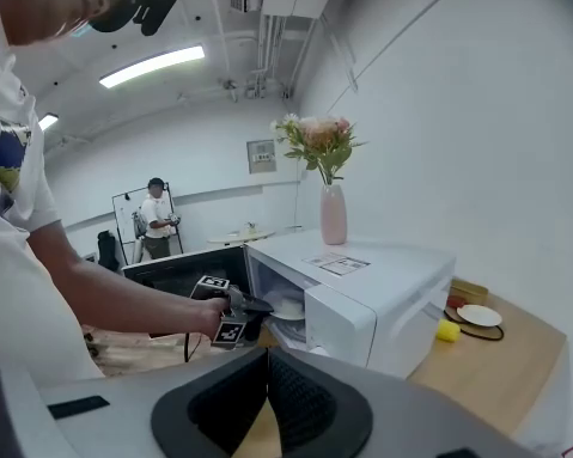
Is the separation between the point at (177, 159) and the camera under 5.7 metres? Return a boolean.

true

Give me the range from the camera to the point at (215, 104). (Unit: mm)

approximately 2807 millimetres

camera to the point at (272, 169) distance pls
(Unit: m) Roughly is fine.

approximately 3.18 metres

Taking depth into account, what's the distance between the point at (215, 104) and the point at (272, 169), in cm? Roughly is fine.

approximately 155 centimetres

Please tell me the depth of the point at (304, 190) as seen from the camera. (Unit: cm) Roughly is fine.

approximately 317 centimetres

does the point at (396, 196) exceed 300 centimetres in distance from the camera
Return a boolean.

false

